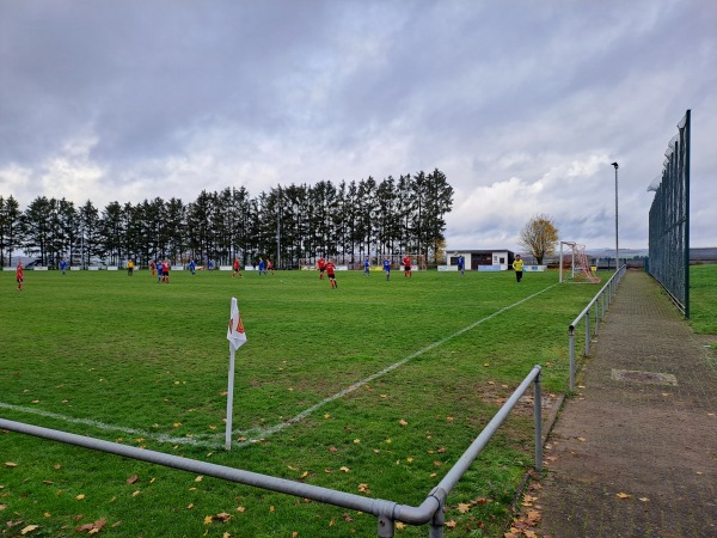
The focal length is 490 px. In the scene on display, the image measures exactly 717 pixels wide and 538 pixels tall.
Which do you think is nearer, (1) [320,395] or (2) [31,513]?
(2) [31,513]

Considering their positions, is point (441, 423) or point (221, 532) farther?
point (441, 423)

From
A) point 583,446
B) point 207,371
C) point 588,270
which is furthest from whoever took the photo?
point 588,270

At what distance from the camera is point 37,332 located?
13.0 m

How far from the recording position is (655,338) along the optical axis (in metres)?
11.7

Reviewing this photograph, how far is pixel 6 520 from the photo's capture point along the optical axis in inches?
153

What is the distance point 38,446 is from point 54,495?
4.51ft

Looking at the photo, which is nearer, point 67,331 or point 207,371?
point 207,371

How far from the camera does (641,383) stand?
7750 mm

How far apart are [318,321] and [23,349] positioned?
7.51 metres

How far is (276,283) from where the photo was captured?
3534 cm

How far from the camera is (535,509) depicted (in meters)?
3.96

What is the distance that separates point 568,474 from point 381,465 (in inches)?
69.1

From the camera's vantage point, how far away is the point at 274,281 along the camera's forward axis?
3909 centimetres

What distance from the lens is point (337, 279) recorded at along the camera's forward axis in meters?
42.6

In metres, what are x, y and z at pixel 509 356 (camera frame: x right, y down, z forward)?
(3.01, 1.75, 9.69)

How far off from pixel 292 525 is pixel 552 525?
1999mm

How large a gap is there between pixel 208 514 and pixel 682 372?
8.19 meters

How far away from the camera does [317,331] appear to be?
1299 centimetres

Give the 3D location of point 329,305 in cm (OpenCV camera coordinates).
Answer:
(-118, 147, 1956)

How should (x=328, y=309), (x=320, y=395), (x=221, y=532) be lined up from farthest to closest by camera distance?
(x=328, y=309)
(x=320, y=395)
(x=221, y=532)

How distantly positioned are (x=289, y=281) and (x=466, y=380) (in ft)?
104

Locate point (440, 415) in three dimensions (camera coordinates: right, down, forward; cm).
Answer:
(105, 188, 624)
